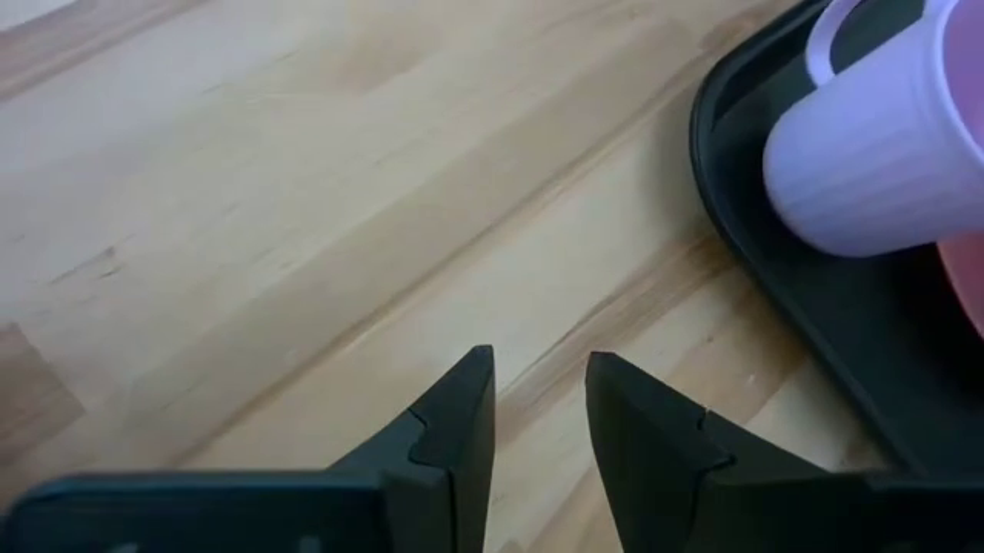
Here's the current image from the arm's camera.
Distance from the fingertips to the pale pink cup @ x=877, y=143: 17 cm.
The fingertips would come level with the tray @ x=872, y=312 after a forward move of 13 cm.
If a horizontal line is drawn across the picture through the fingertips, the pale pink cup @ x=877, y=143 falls above it.
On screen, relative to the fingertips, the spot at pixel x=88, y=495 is lower.
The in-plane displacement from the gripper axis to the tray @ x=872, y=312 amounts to 18 cm to the right and 4 cm down.
